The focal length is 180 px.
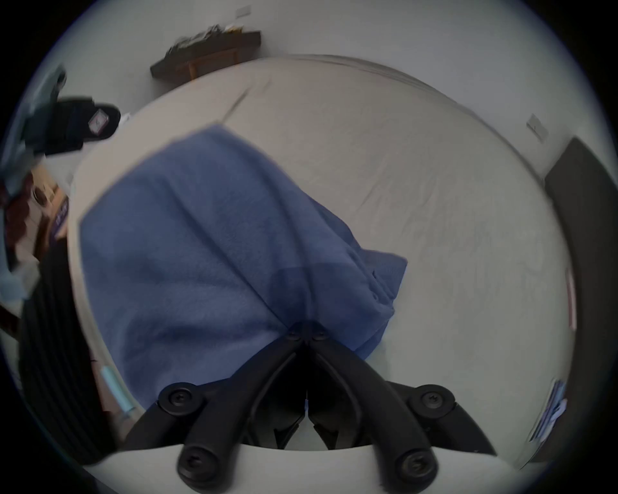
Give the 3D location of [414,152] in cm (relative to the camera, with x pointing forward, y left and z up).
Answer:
(20.0, -14.3, 12.9)

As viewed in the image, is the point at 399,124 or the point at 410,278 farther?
the point at 399,124

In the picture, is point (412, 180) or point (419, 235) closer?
point (419, 235)

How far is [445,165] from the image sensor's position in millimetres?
196

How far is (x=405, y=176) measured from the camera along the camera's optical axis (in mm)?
176

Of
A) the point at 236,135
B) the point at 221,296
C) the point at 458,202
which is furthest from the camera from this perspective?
the point at 236,135

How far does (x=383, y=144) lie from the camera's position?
0.200 meters

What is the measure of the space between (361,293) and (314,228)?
0.174 ft

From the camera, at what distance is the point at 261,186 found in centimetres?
14.1

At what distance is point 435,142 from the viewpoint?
0.222 m

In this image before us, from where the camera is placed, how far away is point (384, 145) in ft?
0.653

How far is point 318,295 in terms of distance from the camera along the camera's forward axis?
4.35 inches

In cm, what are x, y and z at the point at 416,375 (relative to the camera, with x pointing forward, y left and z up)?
(9.9, -8.0, -9.6)

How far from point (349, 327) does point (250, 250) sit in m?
0.085

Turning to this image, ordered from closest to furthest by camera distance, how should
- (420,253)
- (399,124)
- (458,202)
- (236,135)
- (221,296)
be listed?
(221,296) < (420,253) < (458,202) < (236,135) < (399,124)

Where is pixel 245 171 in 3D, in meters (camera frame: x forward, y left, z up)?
(0.146, 0.056, 0.067)

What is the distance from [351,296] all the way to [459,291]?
11.1cm

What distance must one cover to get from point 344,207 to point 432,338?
0.131 m

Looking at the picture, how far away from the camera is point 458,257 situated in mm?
138

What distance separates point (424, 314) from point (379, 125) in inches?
10.13

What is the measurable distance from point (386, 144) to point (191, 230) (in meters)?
0.239

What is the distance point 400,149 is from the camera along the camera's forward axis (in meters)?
0.198

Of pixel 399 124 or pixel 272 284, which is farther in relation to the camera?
pixel 399 124
